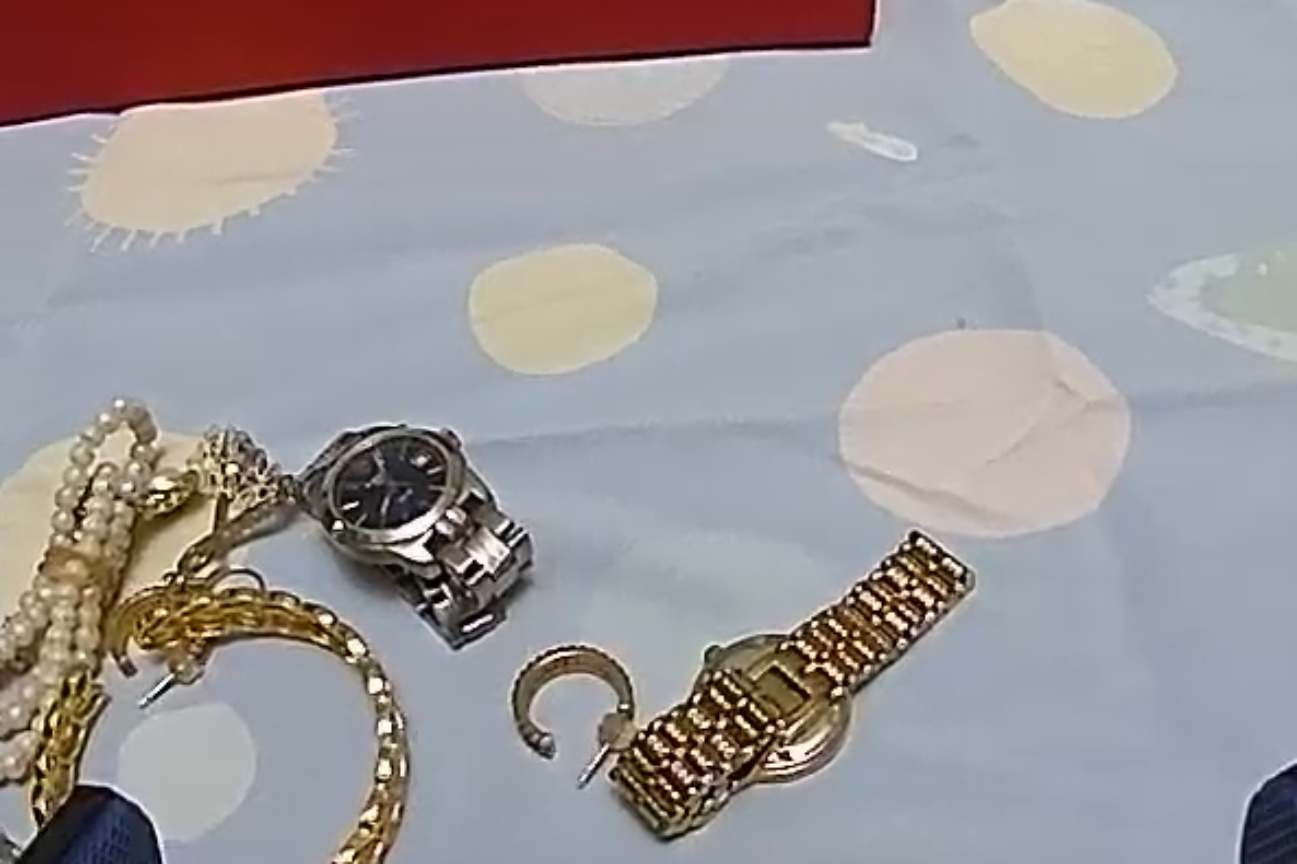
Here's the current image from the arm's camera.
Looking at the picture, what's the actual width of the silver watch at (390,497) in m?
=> My estimate is 0.021 m.
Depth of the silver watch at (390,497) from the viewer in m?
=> Estimated at 0.202 m.
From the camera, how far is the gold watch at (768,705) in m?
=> Looks like 0.187 m.
